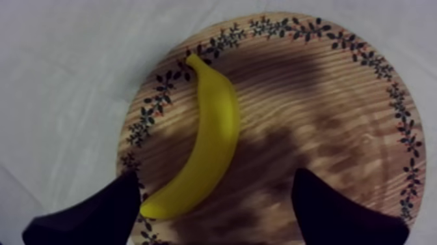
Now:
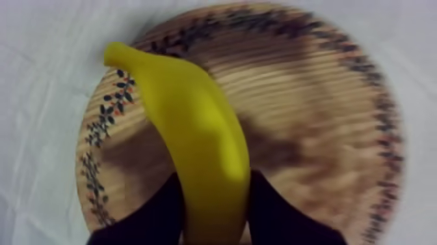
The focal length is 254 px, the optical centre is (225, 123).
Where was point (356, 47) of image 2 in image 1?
[364, 44]
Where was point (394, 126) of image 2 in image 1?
[408, 113]
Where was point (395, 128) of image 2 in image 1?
[409, 115]
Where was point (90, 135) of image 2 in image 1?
[131, 136]
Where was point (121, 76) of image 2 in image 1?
[160, 81]
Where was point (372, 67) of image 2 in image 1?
[383, 60]
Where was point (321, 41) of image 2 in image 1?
[333, 41]
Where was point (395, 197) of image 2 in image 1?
[419, 182]
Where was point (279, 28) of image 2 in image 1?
[295, 33]
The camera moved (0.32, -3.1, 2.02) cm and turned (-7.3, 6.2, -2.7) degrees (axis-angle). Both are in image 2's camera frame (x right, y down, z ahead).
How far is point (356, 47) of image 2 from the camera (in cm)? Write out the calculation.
In image 1: (364, 44)
Lens distortion: too large to triangulate
Depth ≈ 18.8 cm
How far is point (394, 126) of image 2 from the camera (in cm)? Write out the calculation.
In image 1: (408, 113)
Lens distortion: too large to triangulate
Depth ≈ 19.4 cm
